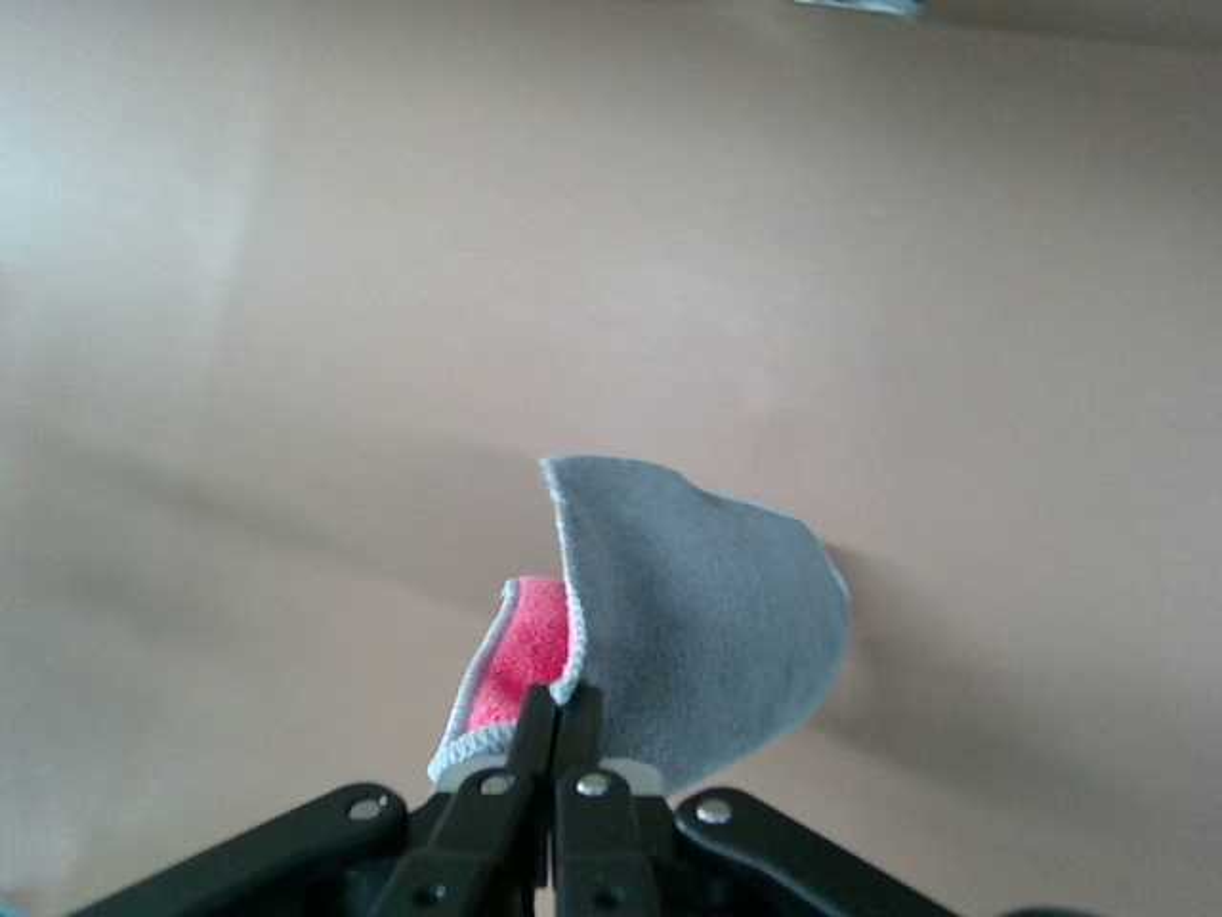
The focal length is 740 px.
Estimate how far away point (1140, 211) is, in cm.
41.6
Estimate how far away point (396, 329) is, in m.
0.561
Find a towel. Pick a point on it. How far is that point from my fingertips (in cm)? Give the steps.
Where the fingertips would meet: pixel (567, 730), depth ≈ 16.4 cm
Towel: pixel (697, 606), depth ≈ 19.9 cm
Ahead = object depth - fingertip depth = 19.9 - 16.4 = 3.5 cm
Right of the fingertips ≈ 3.3 cm
Down from the fingertips ≈ -2.1 cm
Straight-line distance = √(ahead² + right² + down²) = √(3.5² + 3.3² + (-2.1)²) = 5.2 cm
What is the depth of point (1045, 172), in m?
0.430
